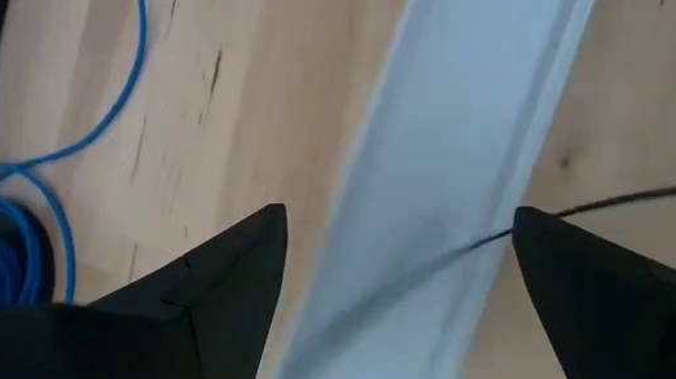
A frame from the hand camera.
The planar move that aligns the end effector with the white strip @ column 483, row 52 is 2.8 centimetres to the right and 3.9 centimetres up.
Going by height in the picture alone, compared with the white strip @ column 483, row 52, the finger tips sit lower.
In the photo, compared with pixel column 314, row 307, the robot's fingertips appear higher.
